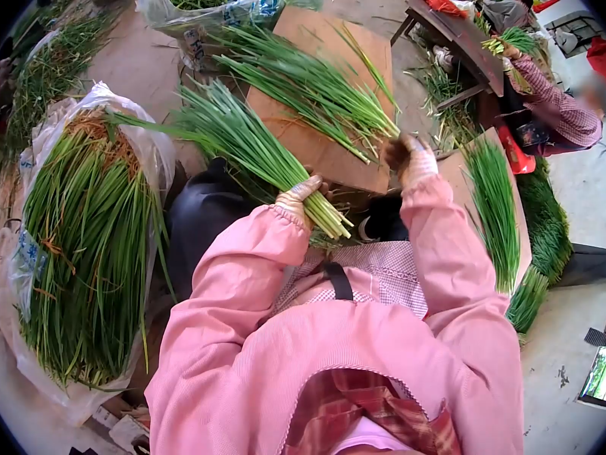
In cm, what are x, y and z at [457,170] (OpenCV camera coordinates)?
(40.7, -15.2, 50.1)

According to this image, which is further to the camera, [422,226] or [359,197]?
[359,197]

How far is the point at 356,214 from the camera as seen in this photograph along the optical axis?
0.885m

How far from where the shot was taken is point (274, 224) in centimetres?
34.0

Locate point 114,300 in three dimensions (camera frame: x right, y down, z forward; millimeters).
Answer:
(-344, 131, 303)

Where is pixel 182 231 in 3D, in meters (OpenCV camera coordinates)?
(-0.181, 0.005, 0.317)

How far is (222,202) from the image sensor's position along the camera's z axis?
0.342 meters

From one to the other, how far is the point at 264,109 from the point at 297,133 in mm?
88

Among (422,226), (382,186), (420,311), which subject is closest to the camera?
(422,226)

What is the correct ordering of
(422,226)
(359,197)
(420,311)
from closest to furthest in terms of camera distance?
1. (422,226)
2. (420,311)
3. (359,197)

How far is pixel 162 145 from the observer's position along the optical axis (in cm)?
34.3

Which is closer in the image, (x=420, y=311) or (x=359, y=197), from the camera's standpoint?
(x=420, y=311)

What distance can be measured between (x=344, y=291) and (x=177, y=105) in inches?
35.49

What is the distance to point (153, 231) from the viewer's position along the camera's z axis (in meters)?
0.336

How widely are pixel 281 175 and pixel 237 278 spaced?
0.183 meters

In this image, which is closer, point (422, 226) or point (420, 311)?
point (422, 226)

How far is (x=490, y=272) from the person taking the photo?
0.860ft

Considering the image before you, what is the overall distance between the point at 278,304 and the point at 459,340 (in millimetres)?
288

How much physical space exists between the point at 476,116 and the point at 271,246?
60.78 inches

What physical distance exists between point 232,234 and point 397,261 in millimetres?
340

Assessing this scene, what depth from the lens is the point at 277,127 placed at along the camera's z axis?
0.441 m

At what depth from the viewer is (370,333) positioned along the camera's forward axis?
0.236 m

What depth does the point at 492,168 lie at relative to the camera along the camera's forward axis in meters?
0.512
